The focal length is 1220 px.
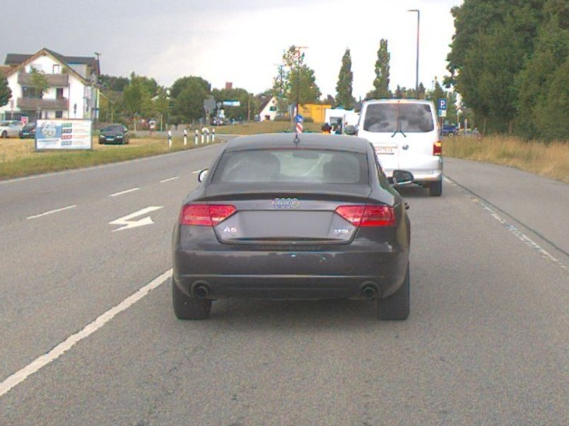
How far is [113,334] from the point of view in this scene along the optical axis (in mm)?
9132

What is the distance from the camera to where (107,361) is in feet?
26.8

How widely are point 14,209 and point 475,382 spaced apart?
1611 centimetres

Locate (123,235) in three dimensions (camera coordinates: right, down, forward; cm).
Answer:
(-216, 29, 1703)

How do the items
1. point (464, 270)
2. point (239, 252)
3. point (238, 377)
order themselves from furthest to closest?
point (464, 270) → point (239, 252) → point (238, 377)

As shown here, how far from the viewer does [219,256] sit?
28.4 ft

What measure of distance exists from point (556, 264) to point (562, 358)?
5432mm

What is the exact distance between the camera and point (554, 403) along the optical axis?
267 inches

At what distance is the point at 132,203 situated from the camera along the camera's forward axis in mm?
24341

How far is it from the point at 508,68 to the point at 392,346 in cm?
6572

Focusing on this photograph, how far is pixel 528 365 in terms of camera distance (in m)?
7.76

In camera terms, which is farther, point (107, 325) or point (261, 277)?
point (107, 325)

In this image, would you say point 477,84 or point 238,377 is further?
point 477,84

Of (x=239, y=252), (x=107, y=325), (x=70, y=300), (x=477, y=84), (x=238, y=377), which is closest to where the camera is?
(x=238, y=377)

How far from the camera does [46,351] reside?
27.7 ft

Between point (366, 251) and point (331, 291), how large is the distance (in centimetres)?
36

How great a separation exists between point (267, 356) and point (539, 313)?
9.14 ft

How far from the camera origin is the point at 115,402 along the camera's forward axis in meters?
6.98

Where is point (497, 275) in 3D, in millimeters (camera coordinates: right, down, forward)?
(2153, 604, 12297)

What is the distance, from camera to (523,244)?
15.6 meters

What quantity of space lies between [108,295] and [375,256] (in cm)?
346

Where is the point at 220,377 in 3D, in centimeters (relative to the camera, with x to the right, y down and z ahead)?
(-38, 95, 763)

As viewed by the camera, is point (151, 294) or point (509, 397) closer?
point (509, 397)
